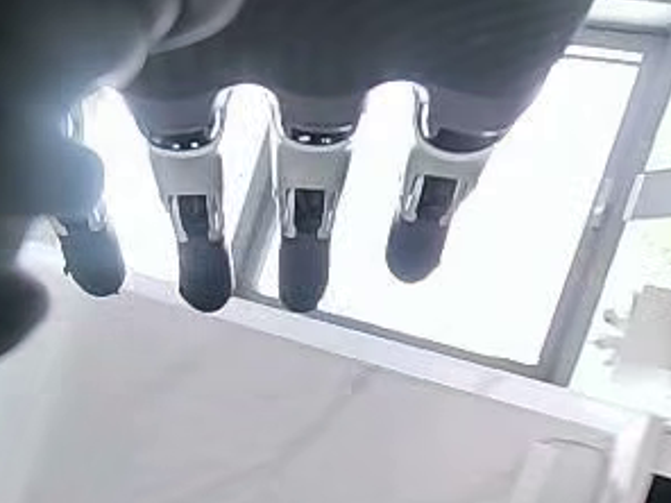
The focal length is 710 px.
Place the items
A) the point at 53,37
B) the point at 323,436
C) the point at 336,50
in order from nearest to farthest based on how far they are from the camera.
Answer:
the point at 53,37 < the point at 336,50 < the point at 323,436

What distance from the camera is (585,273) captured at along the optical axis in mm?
1789

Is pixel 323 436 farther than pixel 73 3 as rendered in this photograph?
Yes

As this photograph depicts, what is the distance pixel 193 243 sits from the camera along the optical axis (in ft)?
0.532

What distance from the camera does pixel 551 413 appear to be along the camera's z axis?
1504 millimetres

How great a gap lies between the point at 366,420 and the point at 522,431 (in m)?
0.326

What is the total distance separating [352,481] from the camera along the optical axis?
5.067 feet

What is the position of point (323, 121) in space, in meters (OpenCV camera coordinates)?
(-0.002, -0.020, 0.119)

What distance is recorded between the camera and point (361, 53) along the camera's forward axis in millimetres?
95

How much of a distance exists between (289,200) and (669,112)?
186.7 cm

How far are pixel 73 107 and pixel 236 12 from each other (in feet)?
0.072

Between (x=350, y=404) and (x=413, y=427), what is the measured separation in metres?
0.149

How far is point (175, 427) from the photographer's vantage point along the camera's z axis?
5.431ft

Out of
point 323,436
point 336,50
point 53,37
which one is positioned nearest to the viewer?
point 53,37

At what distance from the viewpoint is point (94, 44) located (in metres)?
0.067

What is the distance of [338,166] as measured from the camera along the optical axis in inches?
6.37

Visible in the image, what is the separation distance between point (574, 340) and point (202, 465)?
3.035 feet

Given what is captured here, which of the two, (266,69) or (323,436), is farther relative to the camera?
(323,436)

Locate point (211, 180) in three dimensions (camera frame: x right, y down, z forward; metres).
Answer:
(-0.026, -0.014, 0.152)

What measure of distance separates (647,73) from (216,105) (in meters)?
1.942

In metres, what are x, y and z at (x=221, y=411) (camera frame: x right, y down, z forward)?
(-0.270, 0.377, 1.646)

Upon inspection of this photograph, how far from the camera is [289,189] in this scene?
0.167 metres
